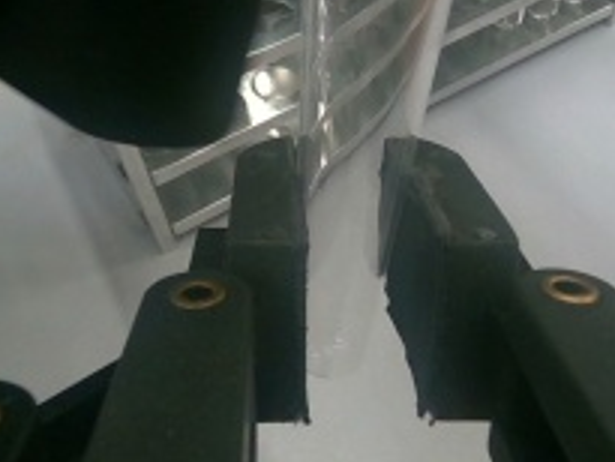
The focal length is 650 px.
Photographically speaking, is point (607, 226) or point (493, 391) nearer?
point (493, 391)

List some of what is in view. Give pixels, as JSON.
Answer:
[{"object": "clear glass test tube", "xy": [382, 7]}]

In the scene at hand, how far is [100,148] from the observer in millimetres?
286

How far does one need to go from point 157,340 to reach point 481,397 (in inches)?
1.69

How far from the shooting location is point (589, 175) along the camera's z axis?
0.26 metres

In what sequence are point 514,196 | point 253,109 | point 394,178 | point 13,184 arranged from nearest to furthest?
point 394,178 < point 253,109 < point 514,196 < point 13,184

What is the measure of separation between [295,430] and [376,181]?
0.15m

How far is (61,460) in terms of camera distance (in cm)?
6.6

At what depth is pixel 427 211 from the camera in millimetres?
82

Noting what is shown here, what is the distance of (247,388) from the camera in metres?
0.06

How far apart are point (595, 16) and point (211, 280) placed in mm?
288

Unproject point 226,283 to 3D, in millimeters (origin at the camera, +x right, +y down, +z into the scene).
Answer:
(-9, 6, 74)

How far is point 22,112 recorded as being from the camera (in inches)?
12.10

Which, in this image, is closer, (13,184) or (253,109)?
(253,109)

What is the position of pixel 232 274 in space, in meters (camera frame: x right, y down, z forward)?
(-0.009, 0.005, 0.077)

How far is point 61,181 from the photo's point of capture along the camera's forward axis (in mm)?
279

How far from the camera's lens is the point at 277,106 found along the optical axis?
236 millimetres

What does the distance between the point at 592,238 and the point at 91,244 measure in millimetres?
191
